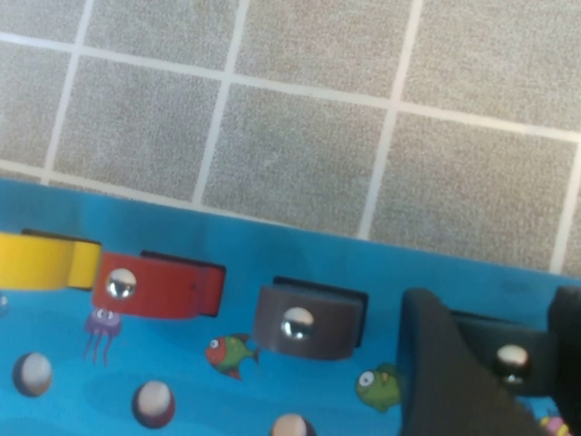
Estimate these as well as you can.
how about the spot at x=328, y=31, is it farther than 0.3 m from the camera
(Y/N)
N

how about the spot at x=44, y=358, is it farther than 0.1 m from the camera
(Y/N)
Y

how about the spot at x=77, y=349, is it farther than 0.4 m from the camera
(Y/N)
N

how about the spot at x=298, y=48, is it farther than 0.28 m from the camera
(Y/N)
N

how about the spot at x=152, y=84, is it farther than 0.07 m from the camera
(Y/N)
Y

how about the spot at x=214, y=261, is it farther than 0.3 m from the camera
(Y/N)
N

